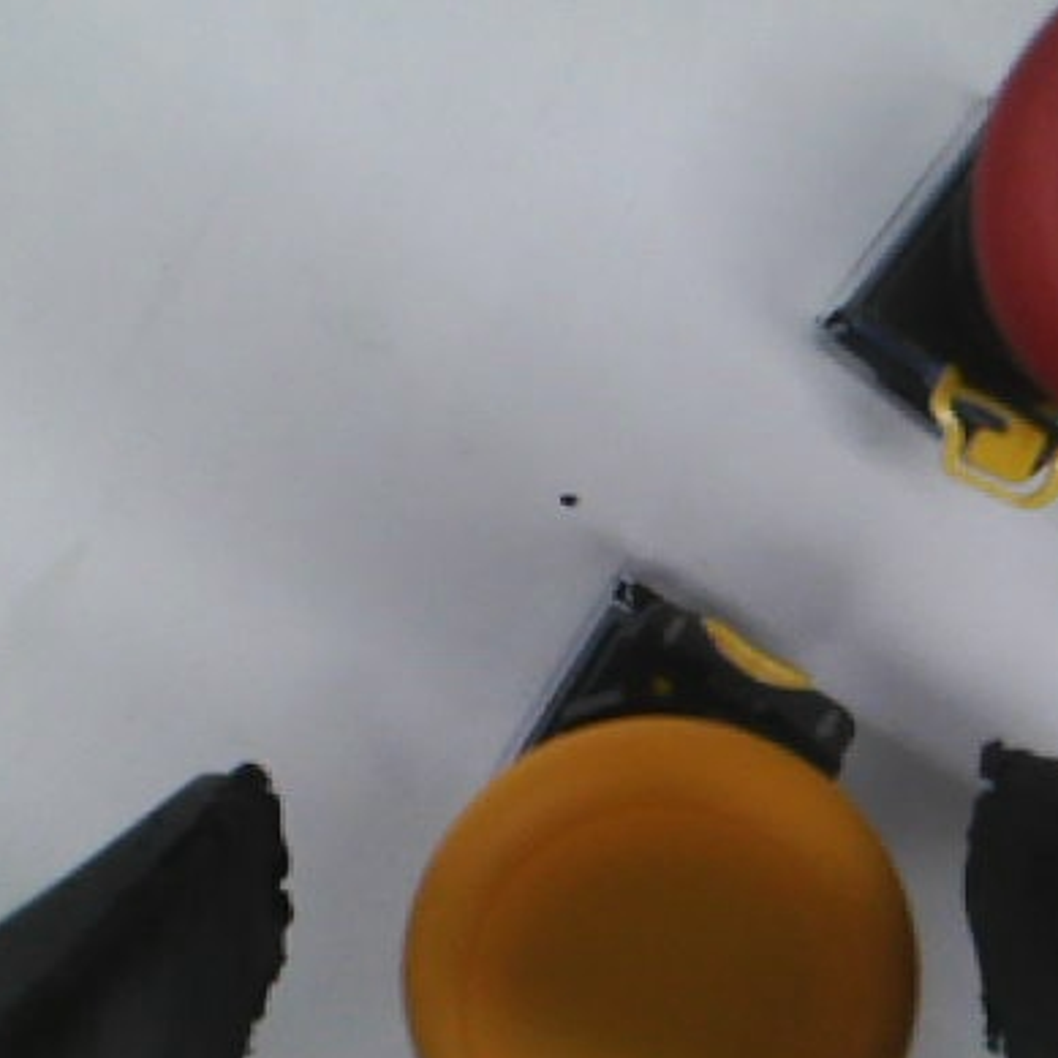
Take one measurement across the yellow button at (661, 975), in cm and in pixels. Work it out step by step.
Physical size ≈ 3.8 cm
Endpoints: (406, 975), (915, 975)
Size in the image = 915 − 406 = 509 px
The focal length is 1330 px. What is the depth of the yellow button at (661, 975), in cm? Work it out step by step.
Depth = focal length × physical size / size in the image = 1330 × 3.8 / 509 = 9.9 cm
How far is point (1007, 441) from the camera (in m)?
0.134
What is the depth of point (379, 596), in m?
0.171
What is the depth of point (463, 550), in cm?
17.0
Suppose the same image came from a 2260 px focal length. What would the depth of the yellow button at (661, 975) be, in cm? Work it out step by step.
Depth = focal length × physical size / size in the image = 2260 × 3.8 / 509 = 16.9 cm
